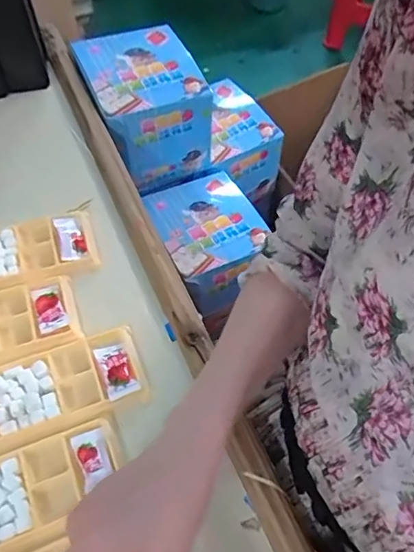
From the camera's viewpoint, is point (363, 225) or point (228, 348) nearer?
point (363, 225)

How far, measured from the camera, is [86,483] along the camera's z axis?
398mm

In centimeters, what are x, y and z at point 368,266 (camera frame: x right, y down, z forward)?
(8.3, -0.5, 26.1)

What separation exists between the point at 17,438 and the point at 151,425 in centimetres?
11.0

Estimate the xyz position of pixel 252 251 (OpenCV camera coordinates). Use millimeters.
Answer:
(62, -32, 696)

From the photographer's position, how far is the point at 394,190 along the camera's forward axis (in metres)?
0.259

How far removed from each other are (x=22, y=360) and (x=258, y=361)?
9.25 inches

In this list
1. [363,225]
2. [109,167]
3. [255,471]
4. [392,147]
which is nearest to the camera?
[392,147]

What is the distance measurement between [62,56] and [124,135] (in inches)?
5.19

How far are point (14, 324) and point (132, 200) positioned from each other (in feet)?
0.612

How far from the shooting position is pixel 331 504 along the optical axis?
13.95 inches

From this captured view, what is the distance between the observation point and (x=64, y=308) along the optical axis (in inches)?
19.45

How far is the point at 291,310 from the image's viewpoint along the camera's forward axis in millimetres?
362

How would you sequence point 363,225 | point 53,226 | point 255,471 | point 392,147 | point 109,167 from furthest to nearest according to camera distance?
point 109,167 → point 53,226 → point 255,471 → point 363,225 → point 392,147

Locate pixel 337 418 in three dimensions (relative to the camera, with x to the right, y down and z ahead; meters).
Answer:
(0.077, 0.085, 0.293)

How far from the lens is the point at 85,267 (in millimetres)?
536

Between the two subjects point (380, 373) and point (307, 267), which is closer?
point (380, 373)

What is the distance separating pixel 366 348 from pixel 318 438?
10.3 cm

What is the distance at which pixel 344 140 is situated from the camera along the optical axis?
1.037ft

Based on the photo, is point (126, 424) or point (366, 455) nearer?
point (366, 455)

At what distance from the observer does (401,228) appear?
0.765 ft

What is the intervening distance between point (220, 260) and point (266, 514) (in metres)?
0.363

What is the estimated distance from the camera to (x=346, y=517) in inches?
13.46
